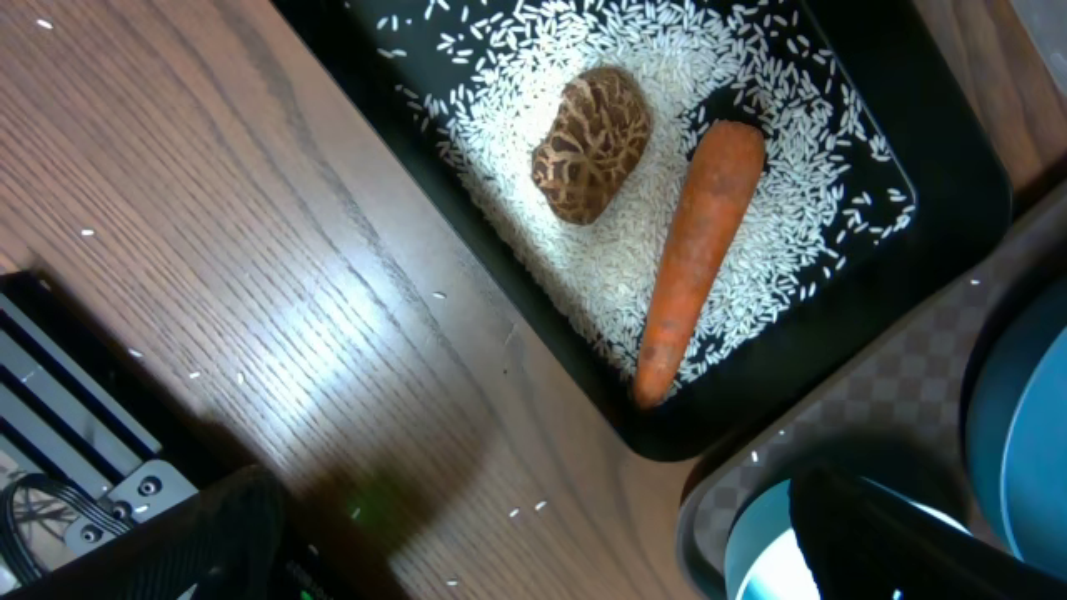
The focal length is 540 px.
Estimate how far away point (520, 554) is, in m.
0.29
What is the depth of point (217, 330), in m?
0.26
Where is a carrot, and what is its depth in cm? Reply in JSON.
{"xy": [727, 159], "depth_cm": 22.1}
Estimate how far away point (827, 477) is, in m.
0.09
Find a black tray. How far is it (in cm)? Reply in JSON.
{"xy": [727, 405], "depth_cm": 26.1}
